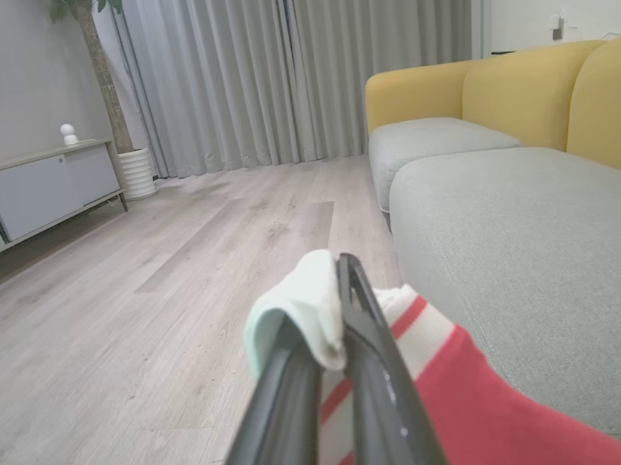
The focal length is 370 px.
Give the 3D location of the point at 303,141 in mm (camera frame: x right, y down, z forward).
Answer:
(-59, -838, 3388)

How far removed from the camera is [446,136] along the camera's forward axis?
5.072 feet

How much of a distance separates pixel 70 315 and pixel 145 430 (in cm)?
73.1

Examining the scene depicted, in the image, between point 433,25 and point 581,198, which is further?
point 433,25

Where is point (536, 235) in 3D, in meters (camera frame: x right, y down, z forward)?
(0.354, 0.005, 0.552)

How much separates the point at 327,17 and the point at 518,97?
2.072 m

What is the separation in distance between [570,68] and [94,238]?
2.353 m

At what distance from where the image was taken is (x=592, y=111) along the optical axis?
1040 mm

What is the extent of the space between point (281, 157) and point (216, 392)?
110.77 inches

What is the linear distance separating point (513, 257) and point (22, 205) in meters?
2.087

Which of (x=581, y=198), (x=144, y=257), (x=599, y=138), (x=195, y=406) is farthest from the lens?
(x=144, y=257)

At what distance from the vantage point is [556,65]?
1228 mm

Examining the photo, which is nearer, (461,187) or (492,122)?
(461,187)

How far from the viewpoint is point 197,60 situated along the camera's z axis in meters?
3.226

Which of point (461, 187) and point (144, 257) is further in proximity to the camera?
point (144, 257)

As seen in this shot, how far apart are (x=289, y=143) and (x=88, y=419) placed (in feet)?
9.426

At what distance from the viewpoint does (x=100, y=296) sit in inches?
56.17

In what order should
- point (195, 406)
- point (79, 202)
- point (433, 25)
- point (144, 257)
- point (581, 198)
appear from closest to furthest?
point (581, 198) → point (195, 406) → point (144, 257) → point (79, 202) → point (433, 25)

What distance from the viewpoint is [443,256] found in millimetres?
621

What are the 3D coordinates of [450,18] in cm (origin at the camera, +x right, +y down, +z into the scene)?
(114.7, -175.7, 291.8)

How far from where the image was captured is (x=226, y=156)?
137.42 inches

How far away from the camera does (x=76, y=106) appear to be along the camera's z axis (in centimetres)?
265.0

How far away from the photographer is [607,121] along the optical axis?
3.200ft
